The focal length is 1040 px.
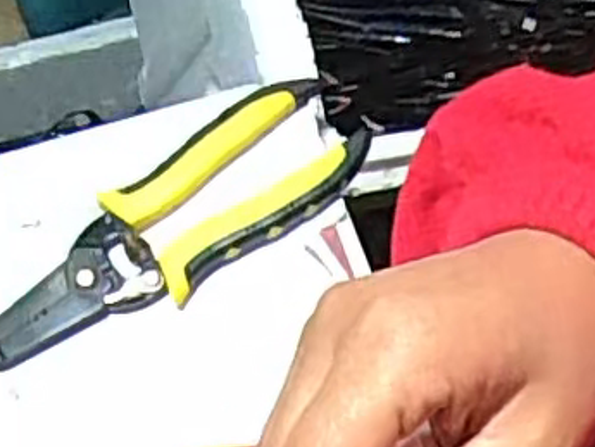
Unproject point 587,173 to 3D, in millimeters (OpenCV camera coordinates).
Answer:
(80, -14, 292)

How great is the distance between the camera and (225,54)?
509 mm

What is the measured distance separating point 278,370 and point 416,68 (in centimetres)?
18.4

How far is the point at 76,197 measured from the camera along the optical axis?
1.495 ft

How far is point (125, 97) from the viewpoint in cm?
86.7

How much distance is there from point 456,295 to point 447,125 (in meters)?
0.095

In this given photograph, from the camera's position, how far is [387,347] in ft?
0.808

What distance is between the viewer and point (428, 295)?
25.4 centimetres

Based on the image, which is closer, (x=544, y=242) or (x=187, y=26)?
(x=544, y=242)

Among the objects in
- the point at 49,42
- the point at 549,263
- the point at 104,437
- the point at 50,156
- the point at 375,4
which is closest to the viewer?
the point at 549,263

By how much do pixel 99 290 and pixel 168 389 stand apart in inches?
5.79

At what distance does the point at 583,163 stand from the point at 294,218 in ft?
0.475

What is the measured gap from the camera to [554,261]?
28.0 centimetres

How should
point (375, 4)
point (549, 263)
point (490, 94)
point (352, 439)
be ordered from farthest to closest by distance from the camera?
point (375, 4)
point (490, 94)
point (549, 263)
point (352, 439)

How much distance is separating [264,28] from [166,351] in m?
0.173

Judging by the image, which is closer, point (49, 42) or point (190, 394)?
point (190, 394)

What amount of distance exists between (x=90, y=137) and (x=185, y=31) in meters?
0.142

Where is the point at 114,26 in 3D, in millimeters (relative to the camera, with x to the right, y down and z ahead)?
(-145, -156, 819)

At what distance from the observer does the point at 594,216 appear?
288mm

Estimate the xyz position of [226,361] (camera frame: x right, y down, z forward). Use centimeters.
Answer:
(-3.6, 7.0, 53.5)

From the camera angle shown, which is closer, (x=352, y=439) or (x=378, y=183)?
(x=352, y=439)

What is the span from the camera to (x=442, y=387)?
0.246m

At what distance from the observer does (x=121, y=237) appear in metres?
0.411
